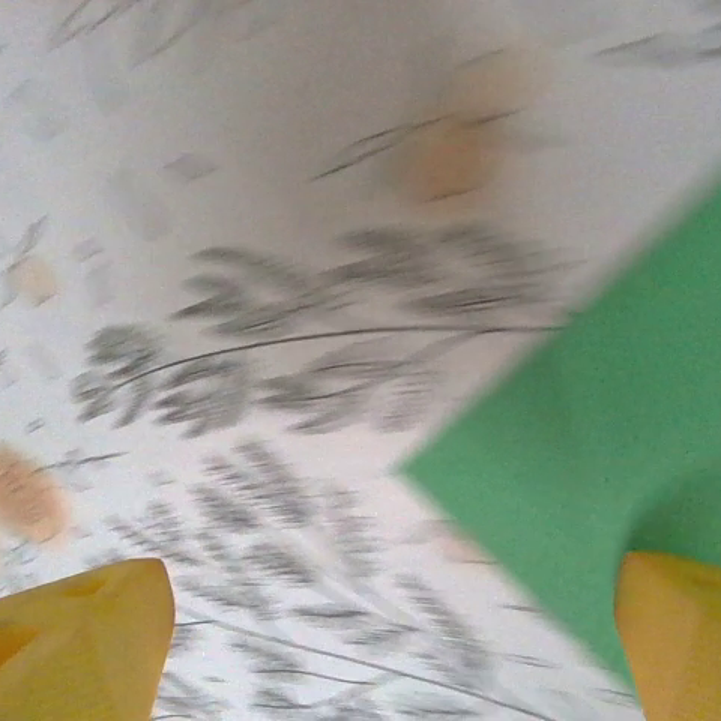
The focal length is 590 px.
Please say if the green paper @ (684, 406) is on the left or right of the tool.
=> Right
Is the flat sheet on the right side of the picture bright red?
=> No, the flat sheet on the right is green.
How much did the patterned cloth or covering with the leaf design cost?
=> Can't tell from the photo.
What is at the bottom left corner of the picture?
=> It is a yellow gripper finger.
